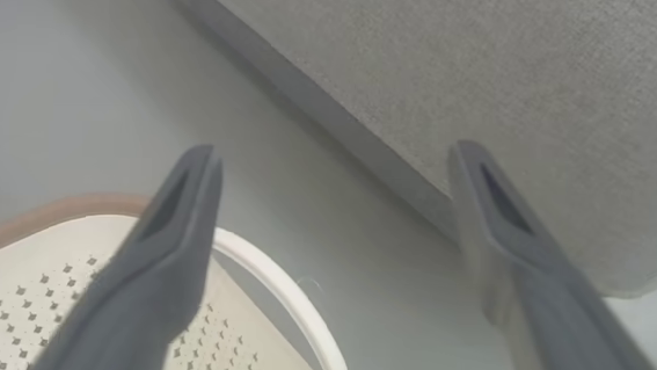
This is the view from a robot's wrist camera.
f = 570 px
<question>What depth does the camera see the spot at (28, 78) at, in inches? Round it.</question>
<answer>Close to 20 in.</answer>
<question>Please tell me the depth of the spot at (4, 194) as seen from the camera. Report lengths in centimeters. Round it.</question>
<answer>I'd estimate 44 cm.</answer>
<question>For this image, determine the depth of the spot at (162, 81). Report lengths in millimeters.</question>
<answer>Its depth is about 550 mm.</answer>
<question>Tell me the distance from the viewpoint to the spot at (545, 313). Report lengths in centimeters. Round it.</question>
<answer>It's roughly 7 cm from the lens.</answer>
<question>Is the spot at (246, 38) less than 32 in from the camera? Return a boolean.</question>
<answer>true</answer>
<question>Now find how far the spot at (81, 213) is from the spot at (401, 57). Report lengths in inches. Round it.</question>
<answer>Roughly 8 in in a straight line.</answer>
